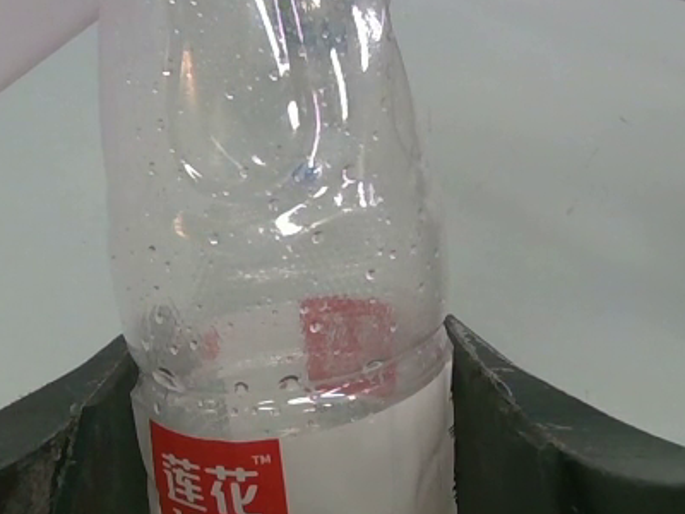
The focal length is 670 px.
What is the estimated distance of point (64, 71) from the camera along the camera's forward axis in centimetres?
69.5

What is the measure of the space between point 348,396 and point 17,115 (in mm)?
669

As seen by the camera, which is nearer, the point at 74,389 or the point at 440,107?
the point at 74,389

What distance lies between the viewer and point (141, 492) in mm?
109

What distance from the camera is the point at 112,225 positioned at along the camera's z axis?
1.741 feet

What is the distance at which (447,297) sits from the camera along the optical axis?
484 mm

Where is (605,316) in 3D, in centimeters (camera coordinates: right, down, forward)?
(17.9, 4.0, 46.3)

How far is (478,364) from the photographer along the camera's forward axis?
0.112 meters

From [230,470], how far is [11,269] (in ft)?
1.713

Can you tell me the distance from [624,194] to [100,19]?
526 mm

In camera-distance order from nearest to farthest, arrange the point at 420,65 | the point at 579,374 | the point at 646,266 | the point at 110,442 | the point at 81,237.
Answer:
the point at 110,442 < the point at 579,374 < the point at 646,266 < the point at 81,237 < the point at 420,65

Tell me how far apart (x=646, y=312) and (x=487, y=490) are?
0.404m

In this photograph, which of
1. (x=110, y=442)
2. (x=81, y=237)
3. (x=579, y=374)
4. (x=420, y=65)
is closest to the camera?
(x=110, y=442)

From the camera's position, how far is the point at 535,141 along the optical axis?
0.558 meters

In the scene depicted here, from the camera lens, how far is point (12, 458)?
0.070 metres

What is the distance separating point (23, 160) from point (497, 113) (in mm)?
443

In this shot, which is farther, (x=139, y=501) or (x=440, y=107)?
(x=440, y=107)

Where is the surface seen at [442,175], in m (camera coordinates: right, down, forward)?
(0.081, -0.066, 0.549)

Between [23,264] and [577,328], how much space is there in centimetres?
44.0

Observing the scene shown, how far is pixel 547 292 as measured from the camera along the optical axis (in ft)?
1.569

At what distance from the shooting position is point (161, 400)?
10.6 centimetres

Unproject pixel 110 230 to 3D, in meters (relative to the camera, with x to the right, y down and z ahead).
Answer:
(-0.189, -0.022, 0.535)
